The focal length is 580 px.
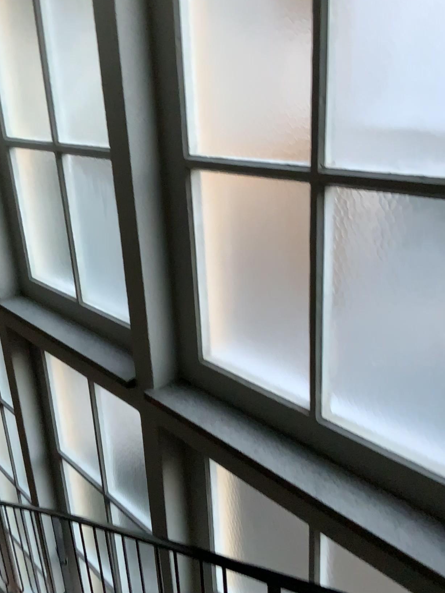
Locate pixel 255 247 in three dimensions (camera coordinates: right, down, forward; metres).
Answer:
(0.12, -0.17, 2.04)

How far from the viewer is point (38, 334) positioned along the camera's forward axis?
3313mm

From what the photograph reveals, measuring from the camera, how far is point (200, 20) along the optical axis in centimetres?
196

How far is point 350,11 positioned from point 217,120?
629mm

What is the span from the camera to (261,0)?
67.7 inches

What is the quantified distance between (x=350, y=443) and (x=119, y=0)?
1718mm

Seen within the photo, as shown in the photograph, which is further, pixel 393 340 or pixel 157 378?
pixel 157 378

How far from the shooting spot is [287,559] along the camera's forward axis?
7.57 feet

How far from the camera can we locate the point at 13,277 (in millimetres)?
3718

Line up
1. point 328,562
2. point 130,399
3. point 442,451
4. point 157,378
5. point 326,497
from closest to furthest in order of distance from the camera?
point 442,451
point 326,497
point 328,562
point 157,378
point 130,399

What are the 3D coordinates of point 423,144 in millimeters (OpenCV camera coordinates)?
(509, -384, 1463)

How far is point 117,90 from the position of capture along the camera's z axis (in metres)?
2.12

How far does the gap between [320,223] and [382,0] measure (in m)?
0.62

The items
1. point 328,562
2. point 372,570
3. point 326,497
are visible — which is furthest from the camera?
point 328,562

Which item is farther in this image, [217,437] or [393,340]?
[217,437]

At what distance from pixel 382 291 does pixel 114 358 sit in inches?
63.7

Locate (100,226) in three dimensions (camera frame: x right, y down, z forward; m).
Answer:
(-0.60, -0.35, 2.82)

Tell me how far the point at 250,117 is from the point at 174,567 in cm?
176

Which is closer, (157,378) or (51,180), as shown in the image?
(157,378)

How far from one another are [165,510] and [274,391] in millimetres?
1020

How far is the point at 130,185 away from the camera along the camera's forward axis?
221 centimetres

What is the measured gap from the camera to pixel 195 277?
2326mm

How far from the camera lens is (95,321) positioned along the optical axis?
3.12 metres
